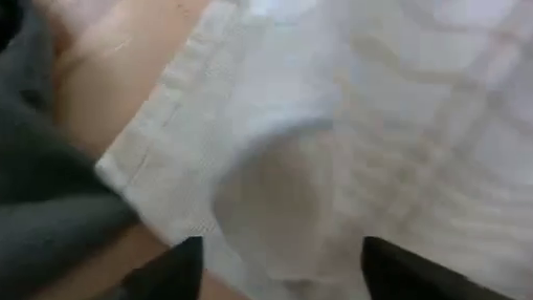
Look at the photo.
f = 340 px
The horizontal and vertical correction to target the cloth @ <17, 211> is 0.11 m left and 0.00 m up.
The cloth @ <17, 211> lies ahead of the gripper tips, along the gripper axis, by 0.03 m.
